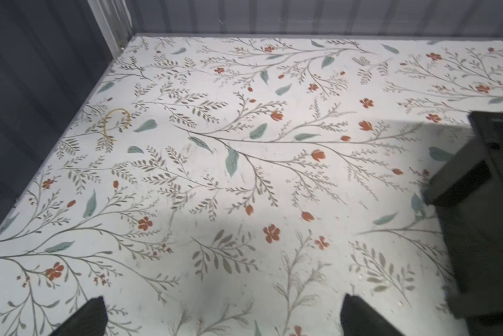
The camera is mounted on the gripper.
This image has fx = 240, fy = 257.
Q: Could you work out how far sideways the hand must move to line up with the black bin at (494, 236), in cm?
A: right by 18.4 centimetres
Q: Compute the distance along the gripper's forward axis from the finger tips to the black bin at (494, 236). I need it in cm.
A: 6.3 centimetres
